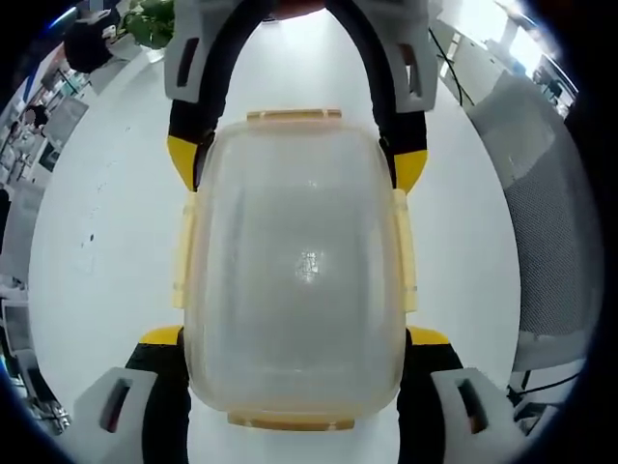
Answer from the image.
Prompt: What's the 3D distance the spot at pixel (241, 312) to the spot at pixel (163, 236)?
A: 18.3 in B: 8.9 in C: 4.4 in D: 37.5 in
Response: C

Prompt: Estimate depth: the spot at pixel (159, 208).
A: 3.7 in B: 2.0 in C: 7.1 in
Response: C

Prompt: please estimate depth for the spot at pixel (241, 312)
A: 9.6 in B: 15.2 in C: 6.0 in
Response: C

Prompt: The spot at pixel (225, 86) and the spot at pixel (214, 306): how much farther off is the second one?
A: 2.9 in B: 2.0 in C: 0.9 in D: 1.3 in
Response: A

Prompt: Estimate the real-world distance between the spot at pixel (159, 208) and the spot at pixel (350, 364).
A: 16.1 in B: 5.5 in C: 9.4 in
Response: C

Prompt: Checking: how far is the spot at pixel (214, 218) from the spot at pixel (214, 306)?
A: 3.0 in B: 4.9 in
Response: A

